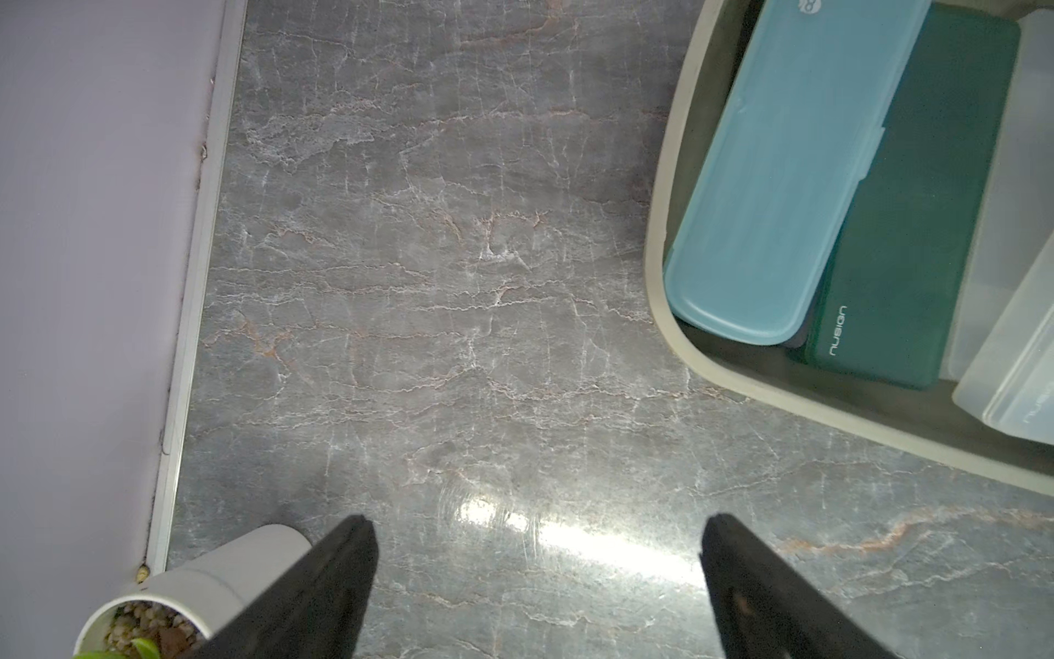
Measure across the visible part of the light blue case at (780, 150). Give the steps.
Actual span: about 7.5 cm
Edges: (717, 127), (858, 180)
Span in pixels = sqrt((858 - 717)^2 + (180 - 127)^2) = 151 px
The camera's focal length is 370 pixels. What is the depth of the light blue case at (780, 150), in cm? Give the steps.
Distance = focal length * actual span / span in pixels = 370 * 7.5 / 151 = 18.4 cm
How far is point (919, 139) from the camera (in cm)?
20.2
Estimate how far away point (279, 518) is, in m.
0.28
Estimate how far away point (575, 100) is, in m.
0.25
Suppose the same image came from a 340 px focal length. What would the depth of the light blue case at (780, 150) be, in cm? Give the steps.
Distance = focal length * actual span / span in pixels = 340 * 7.5 / 151 = 16.9 cm
